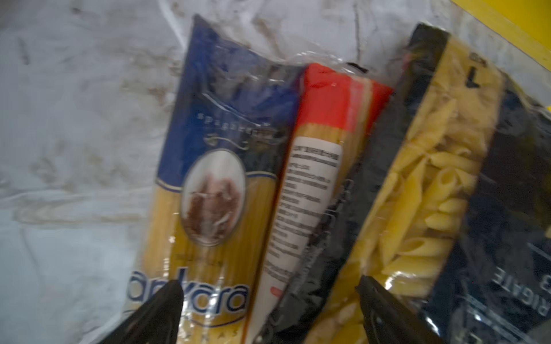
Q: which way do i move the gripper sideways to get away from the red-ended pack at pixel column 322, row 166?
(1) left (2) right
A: (1)
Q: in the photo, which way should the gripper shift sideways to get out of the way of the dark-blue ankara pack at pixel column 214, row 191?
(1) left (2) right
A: (2)
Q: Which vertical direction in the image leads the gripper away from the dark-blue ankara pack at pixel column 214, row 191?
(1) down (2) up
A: (1)
